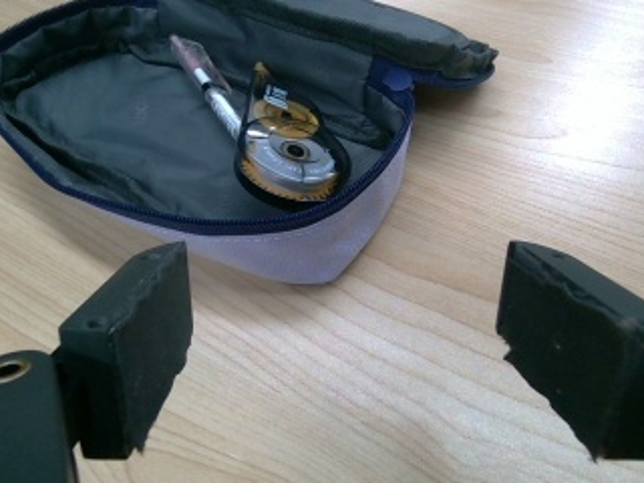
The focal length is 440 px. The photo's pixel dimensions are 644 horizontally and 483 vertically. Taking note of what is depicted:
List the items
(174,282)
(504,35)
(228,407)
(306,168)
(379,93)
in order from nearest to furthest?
(174,282) → (228,407) → (306,168) → (379,93) → (504,35)

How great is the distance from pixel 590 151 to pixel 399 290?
0.408ft

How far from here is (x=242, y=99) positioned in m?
0.24

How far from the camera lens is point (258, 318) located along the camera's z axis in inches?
6.89

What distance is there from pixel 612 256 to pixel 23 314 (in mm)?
248

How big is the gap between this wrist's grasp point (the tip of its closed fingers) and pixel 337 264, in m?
0.06

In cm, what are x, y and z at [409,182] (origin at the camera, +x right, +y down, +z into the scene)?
(4.2, -2.9, 21.1)

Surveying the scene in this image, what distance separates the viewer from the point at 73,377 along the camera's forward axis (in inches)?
2.53

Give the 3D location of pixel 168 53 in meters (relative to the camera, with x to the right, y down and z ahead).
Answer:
(-0.094, -0.114, 0.262)

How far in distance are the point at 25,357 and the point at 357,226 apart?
122 mm

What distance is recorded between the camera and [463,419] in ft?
0.49

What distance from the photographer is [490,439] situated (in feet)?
0.48

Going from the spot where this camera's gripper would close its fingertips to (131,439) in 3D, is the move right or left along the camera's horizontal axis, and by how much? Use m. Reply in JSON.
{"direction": "left", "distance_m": 0.036}

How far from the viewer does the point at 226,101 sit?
22.1cm

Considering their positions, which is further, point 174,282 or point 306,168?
point 306,168

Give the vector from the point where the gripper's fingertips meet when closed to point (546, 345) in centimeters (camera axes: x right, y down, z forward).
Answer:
(3.6, 1.3, -3.0)

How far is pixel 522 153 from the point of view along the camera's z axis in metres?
0.22

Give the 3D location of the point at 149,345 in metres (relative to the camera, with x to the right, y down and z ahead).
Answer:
(-0.030, 0.018, 0.074)

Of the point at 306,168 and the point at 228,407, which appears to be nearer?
the point at 228,407

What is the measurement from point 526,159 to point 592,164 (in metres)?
0.03

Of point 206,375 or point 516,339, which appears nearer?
point 516,339

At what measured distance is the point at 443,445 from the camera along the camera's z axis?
0.480 ft

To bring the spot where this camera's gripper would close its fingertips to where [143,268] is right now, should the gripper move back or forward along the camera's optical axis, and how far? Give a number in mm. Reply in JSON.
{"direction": "back", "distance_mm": 32}

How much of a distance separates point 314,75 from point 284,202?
82 millimetres

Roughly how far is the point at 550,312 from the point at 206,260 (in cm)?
14.5

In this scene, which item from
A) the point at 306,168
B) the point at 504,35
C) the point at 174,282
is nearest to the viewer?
the point at 174,282

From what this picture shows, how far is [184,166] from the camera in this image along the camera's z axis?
210 millimetres
